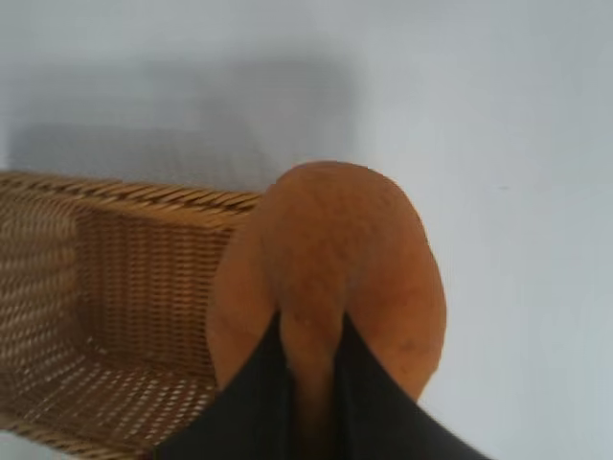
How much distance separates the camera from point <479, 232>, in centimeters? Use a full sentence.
Point <479, 232> has a depth from the camera of 30.2 centimetres.
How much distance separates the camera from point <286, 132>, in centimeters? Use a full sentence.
Point <286, 132> has a depth from the camera of 33.8 centimetres.
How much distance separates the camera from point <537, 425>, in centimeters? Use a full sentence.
Point <537, 425> has a depth from the camera of 30.2 centimetres.
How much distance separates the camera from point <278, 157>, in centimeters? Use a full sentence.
Point <278, 157> has a depth from the camera of 34.1 centimetres.
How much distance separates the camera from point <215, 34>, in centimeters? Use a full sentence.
Point <215, 34> has a depth from the camera of 35.0 centimetres.
